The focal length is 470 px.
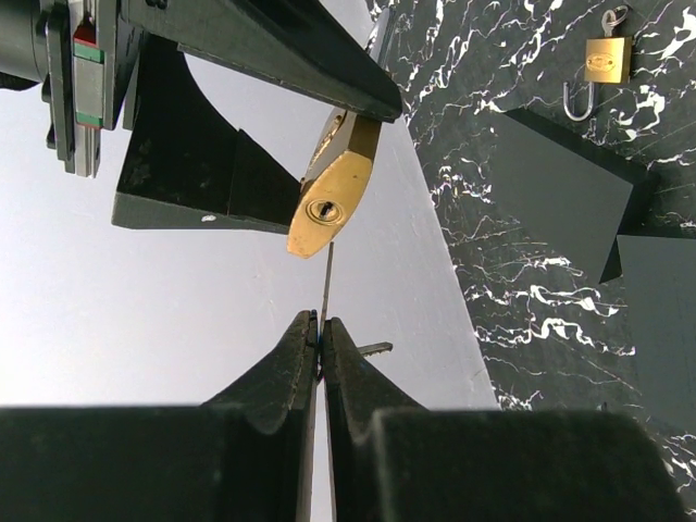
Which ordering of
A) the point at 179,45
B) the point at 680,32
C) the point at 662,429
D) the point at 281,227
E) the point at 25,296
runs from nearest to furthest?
1. the point at 179,45
2. the point at 281,227
3. the point at 680,32
4. the point at 662,429
5. the point at 25,296

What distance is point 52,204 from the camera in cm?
60.1

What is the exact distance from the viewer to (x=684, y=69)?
0.319 m

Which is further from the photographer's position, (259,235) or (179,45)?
(259,235)

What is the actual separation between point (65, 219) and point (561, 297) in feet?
2.016

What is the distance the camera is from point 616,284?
1.408 feet

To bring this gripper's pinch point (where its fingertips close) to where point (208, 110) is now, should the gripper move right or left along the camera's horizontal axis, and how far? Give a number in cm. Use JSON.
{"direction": "left", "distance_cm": 4.9}

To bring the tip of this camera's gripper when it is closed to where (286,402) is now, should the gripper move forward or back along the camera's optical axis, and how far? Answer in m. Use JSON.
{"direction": "back", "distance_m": 0.073}

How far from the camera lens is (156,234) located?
2.060 feet

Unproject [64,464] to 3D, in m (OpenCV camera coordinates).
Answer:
(-0.019, 0.014, 0.030)

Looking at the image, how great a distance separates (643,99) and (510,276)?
26.8 cm

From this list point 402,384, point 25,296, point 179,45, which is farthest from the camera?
point 402,384

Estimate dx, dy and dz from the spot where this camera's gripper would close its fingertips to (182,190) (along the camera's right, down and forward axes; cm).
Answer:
(-5.3, -4.5, 2.3)

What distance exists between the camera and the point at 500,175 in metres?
0.497

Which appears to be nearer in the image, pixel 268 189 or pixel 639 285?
pixel 268 189

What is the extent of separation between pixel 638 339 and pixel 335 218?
1.128 ft

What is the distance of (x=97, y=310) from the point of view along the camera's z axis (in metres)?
0.603

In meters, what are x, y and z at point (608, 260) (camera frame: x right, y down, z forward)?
(0.215, 0.000, 0.397)

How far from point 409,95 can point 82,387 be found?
60.1cm

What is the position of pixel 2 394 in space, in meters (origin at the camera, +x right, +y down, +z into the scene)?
(-0.437, 0.169, 0.568)

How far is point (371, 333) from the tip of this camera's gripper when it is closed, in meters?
0.552

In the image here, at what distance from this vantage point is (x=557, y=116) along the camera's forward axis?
1.421 ft

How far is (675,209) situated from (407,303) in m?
0.399

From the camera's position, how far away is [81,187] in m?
0.609

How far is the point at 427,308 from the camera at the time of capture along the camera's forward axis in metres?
0.715

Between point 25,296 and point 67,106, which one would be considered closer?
point 67,106

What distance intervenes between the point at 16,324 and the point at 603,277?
667mm
